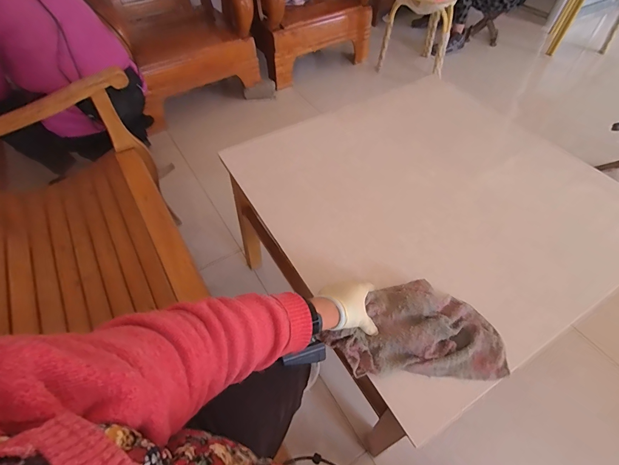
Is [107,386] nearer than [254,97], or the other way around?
[107,386]

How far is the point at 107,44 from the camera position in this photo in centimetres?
129.7

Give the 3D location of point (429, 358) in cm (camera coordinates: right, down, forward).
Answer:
(20.3, 21.3, 57.3)

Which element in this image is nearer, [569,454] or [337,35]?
[569,454]

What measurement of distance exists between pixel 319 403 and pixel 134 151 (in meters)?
1.016

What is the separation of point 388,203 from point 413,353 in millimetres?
348

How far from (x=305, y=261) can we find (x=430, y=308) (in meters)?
0.260

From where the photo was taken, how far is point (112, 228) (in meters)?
0.998

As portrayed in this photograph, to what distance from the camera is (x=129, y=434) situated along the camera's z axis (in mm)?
190

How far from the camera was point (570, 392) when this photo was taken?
1212 millimetres

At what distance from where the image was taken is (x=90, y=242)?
97.9 cm

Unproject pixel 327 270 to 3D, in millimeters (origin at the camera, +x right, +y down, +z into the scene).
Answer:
(38, 79, 700)

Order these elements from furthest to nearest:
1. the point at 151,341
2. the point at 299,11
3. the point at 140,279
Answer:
the point at 299,11 > the point at 140,279 > the point at 151,341

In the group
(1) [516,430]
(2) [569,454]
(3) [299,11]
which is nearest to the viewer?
(2) [569,454]

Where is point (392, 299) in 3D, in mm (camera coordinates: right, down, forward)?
(153, 124, 629)

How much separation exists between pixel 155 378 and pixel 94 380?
64 millimetres

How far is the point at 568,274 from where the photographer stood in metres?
0.720

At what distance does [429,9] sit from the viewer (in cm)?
205.8

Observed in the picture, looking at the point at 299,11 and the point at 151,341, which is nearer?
the point at 151,341

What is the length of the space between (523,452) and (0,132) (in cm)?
195.1

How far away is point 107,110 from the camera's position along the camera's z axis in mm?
1039

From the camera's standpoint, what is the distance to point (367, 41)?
251.0 cm

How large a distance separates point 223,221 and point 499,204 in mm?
1263
